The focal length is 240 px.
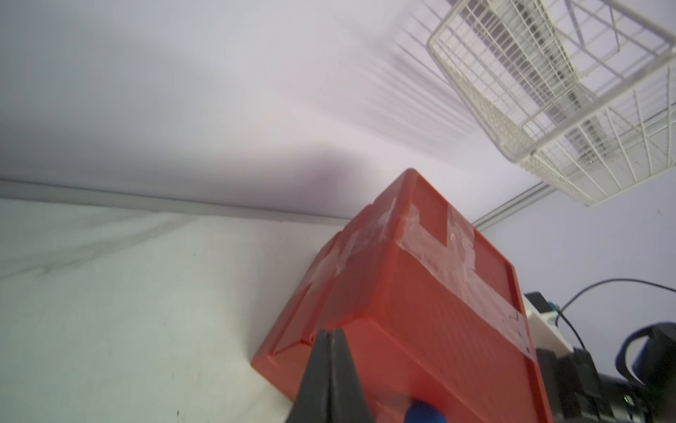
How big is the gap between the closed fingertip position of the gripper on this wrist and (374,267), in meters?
0.082

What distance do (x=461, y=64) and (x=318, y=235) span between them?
32.4 centimetres

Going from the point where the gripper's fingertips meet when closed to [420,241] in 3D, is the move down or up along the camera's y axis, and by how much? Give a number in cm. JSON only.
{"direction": "up", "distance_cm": 2.4}

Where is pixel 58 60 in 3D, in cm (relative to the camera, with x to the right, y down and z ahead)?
(-22.9, -11.6, 19.7)

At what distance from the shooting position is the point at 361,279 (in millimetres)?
174

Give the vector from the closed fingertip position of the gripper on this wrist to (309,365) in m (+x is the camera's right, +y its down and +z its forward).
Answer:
(-0.007, -0.005, -0.021)

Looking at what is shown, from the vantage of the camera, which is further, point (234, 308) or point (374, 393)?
point (234, 308)

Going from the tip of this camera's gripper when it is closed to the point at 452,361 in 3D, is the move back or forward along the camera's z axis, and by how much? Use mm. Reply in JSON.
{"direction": "forward", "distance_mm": 62}

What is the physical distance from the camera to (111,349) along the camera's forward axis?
231 millimetres

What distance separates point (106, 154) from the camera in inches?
10.74

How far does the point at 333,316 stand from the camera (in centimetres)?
17.0

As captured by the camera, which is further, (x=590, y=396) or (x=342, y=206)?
(x=342, y=206)

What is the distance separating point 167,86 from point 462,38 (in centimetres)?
31.6

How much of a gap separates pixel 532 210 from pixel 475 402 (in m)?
0.771

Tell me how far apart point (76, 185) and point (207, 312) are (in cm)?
22.0

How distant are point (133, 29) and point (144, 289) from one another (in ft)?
0.790

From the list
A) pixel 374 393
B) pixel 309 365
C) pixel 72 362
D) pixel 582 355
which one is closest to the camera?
pixel 309 365

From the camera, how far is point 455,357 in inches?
6.31

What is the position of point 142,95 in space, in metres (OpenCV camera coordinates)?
(-0.189, -0.105, 0.234)

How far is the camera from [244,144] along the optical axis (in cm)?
31.3

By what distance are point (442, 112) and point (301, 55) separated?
23.1cm

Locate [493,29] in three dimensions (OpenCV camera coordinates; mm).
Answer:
(168, -176, 248)

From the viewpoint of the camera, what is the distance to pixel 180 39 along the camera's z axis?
0.208 m

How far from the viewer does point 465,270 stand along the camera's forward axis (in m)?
0.228

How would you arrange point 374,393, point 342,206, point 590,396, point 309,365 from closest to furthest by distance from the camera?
point 309,365, point 374,393, point 590,396, point 342,206

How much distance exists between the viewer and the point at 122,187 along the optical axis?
315mm
